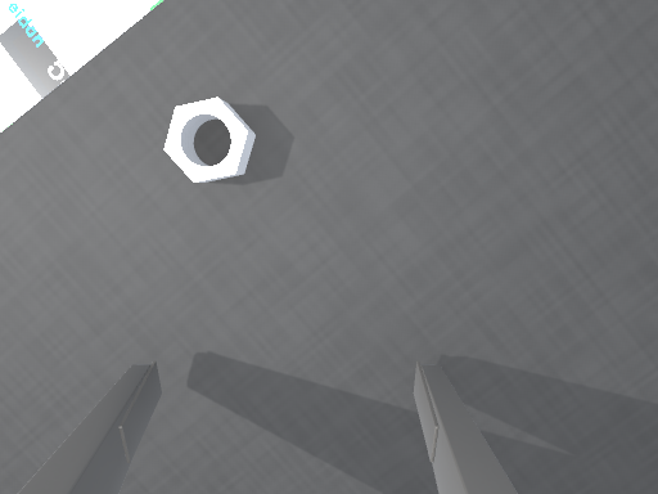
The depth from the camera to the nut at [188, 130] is 12.1 cm.
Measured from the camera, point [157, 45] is 12.4 cm away.
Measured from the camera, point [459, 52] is 12.1 cm away.
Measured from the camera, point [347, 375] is 13.6 cm away.
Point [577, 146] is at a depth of 12.4 cm.
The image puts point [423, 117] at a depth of 12.4 cm.
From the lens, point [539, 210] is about 12.6 cm away.
